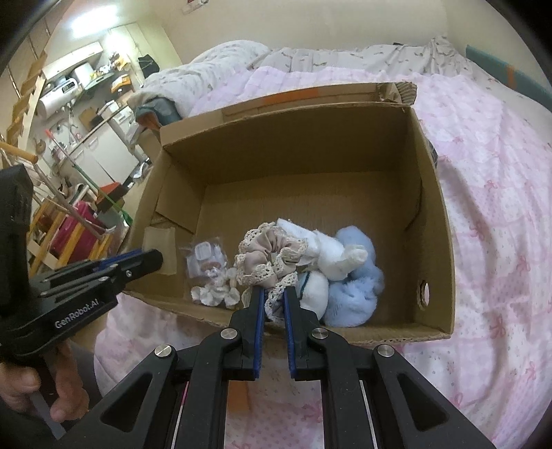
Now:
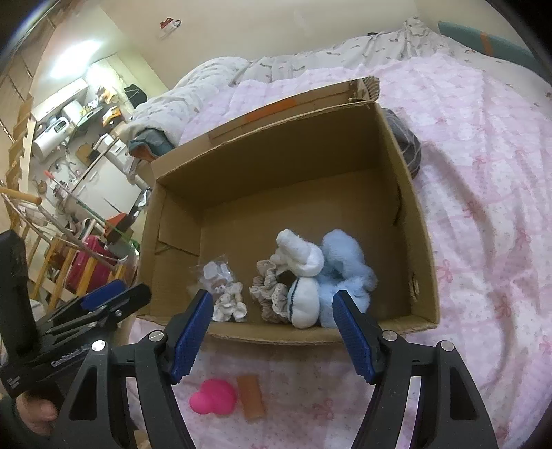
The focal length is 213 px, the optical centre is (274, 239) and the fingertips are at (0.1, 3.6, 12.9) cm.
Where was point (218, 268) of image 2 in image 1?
[212, 249]
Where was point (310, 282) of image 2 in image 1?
[321, 277]
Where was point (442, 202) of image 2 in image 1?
[450, 217]
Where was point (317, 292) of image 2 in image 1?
[327, 288]
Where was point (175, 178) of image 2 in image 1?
[182, 147]
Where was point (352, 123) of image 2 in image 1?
[381, 123]
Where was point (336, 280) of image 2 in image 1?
[346, 278]
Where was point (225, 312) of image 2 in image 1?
[216, 297]
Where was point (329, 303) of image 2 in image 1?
[338, 301]
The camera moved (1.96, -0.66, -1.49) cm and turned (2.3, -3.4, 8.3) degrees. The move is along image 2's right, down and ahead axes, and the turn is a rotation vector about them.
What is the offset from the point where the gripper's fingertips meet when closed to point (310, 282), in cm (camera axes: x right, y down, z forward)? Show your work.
Same point in image 1: (321, 277)
Lens distortion: small
Without the rotation = (321, 277) rotated by (-2.3, 3.4, -8.3) degrees = (341, 278)
Disparity in x = 341 − 310 = 31 px
Pixels from centre = 341 − 274 = 67 px
Depth = (focal length × move right − pixels from centre × move ahead) / disparity = (213 × 1.96 − 67 × (-1.49)) / 31 = (417.48 − (-99.83)) / 31 = 517.31 / 31 = 16.7 cm
Right of the camera ≈ 2.9 cm
Down from the camera ≈ 3.5 cm
From the fingertips = (right, down, depth) − fingertips = (2.9, 3.5, 16.7) − (0.1, 3.6, 12.9) = (2.8, -0.1, 3.8) cm
Between the fingers? no
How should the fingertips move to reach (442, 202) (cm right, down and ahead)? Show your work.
Same point in image 1: (450, 217)
Lens distortion: too large to triangulate
Depth by eye ≈ 20.3 cm
Right of the camera ≈ 21.1 cm
Down from the camera ≈ -4.6 cm
From the fingertips = (right, down, depth) − fingertips = (21.1, -4.6, 20.3) − (0.1, 3.6, 12.9) = (21.0, -8.2, 7.4) cm
Between the fingers? no
